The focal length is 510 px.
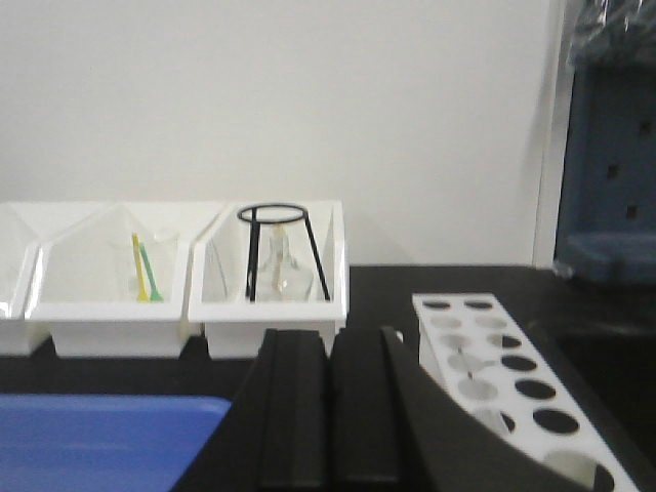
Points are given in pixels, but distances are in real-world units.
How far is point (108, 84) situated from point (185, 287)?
37.9cm

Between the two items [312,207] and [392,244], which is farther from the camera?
[392,244]

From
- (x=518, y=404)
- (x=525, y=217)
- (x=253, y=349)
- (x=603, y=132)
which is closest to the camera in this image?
(x=518, y=404)

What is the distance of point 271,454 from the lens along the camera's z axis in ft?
0.239

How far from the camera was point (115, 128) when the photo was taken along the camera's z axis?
74.2 cm

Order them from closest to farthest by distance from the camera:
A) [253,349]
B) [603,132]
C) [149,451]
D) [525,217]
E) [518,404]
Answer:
[518,404] < [149,451] < [253,349] < [603,132] < [525,217]

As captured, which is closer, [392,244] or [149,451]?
[149,451]

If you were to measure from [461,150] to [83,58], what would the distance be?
0.549m

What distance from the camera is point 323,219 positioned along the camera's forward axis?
70.0cm

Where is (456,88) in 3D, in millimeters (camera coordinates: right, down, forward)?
(177, -200, 715)

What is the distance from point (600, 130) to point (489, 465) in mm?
740

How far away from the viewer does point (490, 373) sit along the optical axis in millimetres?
326

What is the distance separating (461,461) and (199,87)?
72.4 cm

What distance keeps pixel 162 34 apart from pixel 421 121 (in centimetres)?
37.9

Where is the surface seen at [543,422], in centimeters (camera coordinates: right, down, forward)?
(11.7, 10.5, 28.2)

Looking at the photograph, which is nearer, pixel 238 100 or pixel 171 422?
pixel 171 422

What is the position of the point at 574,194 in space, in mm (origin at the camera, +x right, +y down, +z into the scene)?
(345, -53, 726)

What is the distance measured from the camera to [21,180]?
0.768 meters

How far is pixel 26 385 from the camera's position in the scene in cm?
49.0

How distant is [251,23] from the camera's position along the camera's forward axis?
694 millimetres

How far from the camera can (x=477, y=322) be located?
0.394m

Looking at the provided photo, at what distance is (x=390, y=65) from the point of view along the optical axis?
708mm

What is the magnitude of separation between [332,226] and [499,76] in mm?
325
